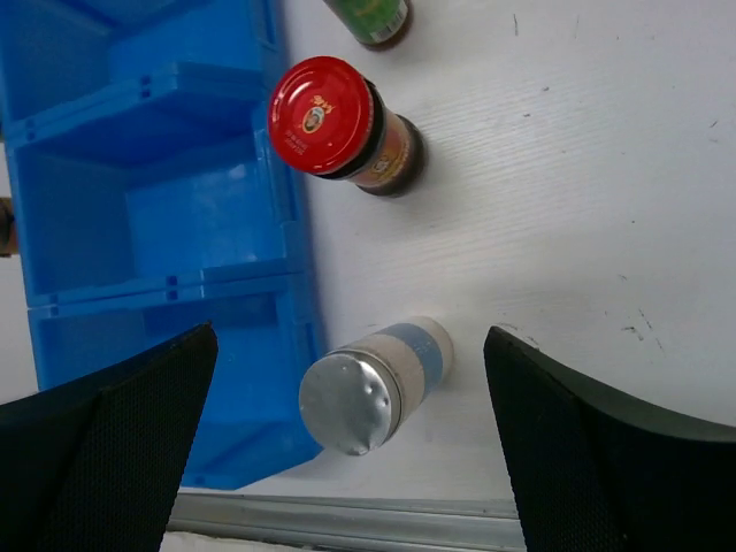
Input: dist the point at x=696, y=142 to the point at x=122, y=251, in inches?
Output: Measured point to point, the point at x=696, y=142 and the point at x=122, y=251 are 20.6 inches apart.
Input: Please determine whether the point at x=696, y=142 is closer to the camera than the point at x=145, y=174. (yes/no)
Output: yes
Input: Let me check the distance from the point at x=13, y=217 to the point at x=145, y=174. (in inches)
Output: The distance from the point at x=13, y=217 to the point at x=145, y=174 is 5.1 inches.
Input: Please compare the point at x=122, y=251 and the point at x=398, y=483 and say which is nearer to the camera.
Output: Of the point at x=122, y=251 and the point at x=398, y=483, the one in front from the camera's view is the point at x=398, y=483.
